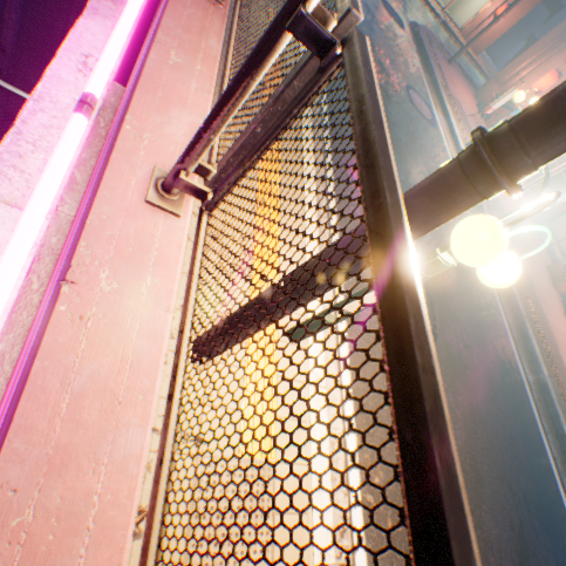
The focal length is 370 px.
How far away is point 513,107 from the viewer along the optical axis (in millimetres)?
15226

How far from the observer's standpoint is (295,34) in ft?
4.32

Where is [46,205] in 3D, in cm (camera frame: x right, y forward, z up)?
(-116, 191, 38)

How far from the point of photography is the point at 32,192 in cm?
245

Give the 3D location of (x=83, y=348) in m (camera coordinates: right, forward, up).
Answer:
(-0.78, 1.52, -0.26)

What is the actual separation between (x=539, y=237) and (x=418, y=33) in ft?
31.1

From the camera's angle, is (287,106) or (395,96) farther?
(395,96)

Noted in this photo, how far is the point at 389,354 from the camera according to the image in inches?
28.0

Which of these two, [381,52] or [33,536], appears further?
[381,52]

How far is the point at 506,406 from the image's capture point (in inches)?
250

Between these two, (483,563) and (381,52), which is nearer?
(483,563)

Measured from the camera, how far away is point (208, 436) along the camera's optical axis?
2.72 m

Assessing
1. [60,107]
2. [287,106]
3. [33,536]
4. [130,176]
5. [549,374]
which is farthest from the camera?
[549,374]

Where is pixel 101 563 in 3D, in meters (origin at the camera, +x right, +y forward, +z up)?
(-0.60, 1.27, -0.93)

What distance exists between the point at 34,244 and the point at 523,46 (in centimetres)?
3842

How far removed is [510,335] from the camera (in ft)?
25.7

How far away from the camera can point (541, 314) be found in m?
9.24

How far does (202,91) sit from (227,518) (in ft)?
9.75

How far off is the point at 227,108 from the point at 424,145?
9.47 meters

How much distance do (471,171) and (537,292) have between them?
34.7 ft

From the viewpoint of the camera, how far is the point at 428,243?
7184mm

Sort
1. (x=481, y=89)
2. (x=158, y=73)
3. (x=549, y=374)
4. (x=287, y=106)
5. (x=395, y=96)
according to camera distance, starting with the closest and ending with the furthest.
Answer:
(x=287, y=106)
(x=158, y=73)
(x=549, y=374)
(x=395, y=96)
(x=481, y=89)

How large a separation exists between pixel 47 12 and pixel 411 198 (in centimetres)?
906
